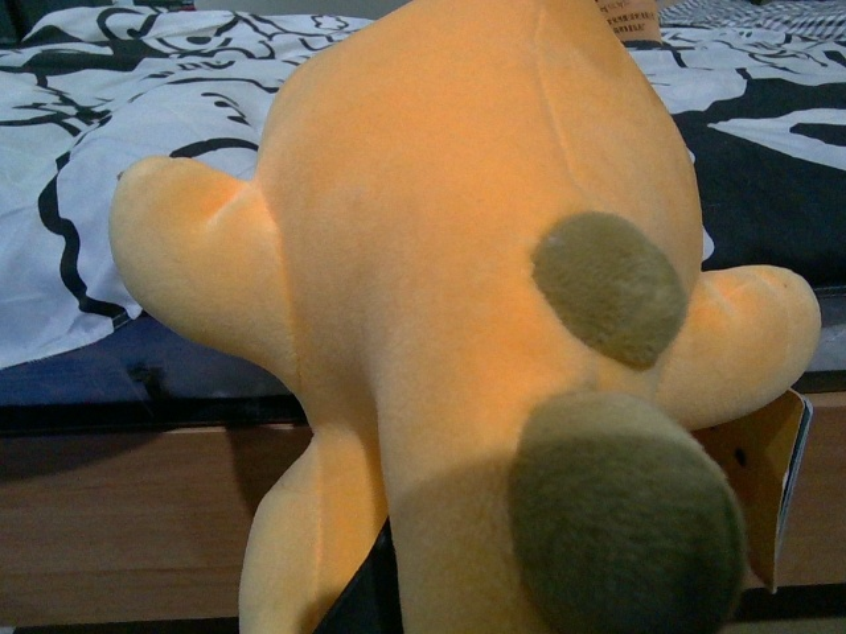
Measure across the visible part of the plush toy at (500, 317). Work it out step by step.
Physical size ≈ 15.6 cm
Edges: (157, 317), (817, 317)
Apparent size = 817 − 157 = 660 px
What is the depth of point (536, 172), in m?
0.08
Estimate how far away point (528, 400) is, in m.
0.06
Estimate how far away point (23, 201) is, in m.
0.21
